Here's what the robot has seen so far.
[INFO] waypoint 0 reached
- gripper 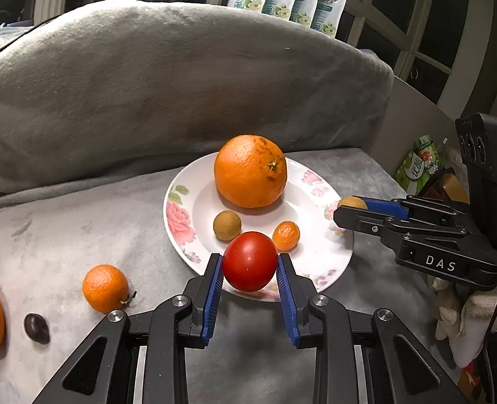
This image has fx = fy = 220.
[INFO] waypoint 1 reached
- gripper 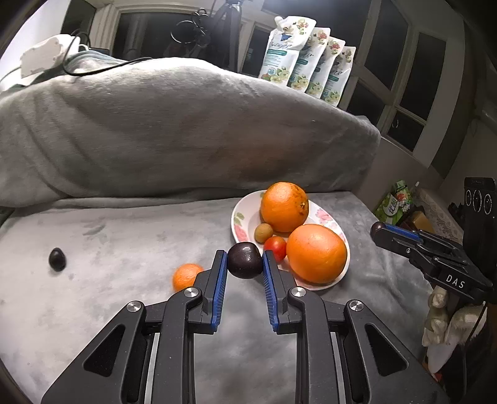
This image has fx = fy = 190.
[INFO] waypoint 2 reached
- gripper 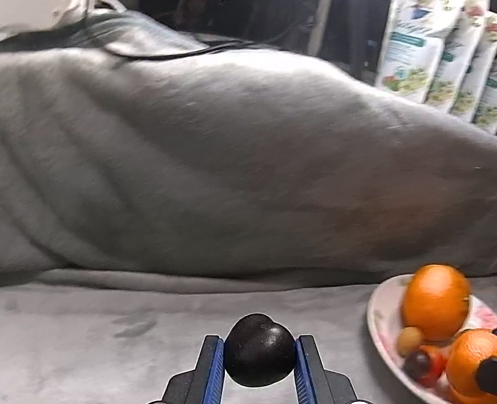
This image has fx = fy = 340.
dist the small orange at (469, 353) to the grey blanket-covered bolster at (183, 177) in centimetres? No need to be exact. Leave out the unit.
21
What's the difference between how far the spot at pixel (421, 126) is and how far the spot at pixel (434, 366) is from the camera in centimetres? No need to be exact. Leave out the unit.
5
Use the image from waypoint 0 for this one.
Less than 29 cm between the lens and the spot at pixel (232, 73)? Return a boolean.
true
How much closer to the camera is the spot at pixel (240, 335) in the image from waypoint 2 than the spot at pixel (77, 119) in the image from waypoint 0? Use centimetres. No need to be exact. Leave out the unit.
4
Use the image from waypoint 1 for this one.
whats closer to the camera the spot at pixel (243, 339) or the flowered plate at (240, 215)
spot at pixel (243, 339)
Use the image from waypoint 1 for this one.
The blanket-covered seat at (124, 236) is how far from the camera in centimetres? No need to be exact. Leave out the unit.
21
